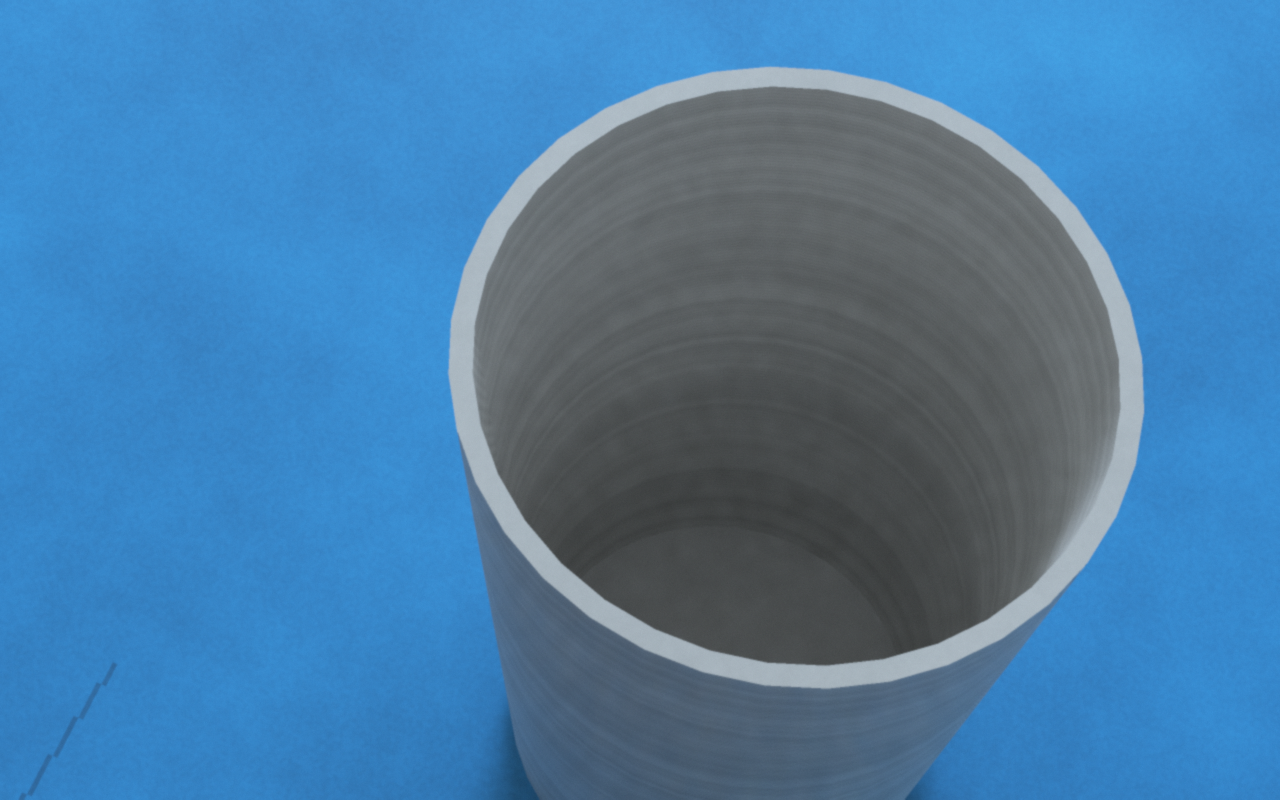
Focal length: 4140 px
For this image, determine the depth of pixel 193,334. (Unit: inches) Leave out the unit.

25.2

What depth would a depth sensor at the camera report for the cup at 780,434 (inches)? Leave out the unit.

23.8

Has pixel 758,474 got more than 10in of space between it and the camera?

yes

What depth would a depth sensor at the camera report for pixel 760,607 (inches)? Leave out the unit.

24.5

